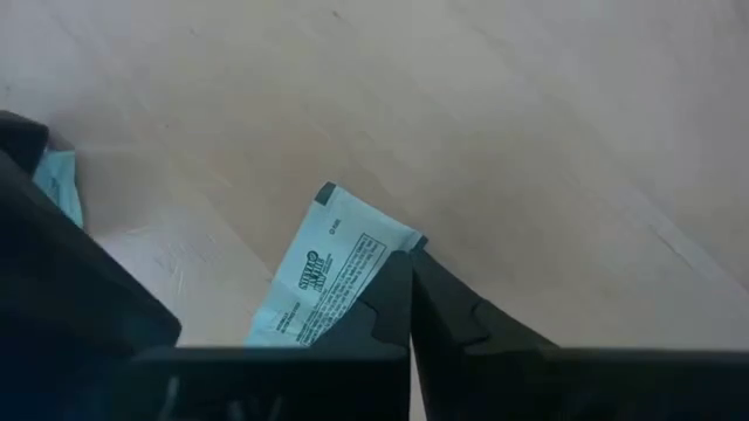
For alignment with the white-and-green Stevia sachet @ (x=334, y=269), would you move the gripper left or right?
left
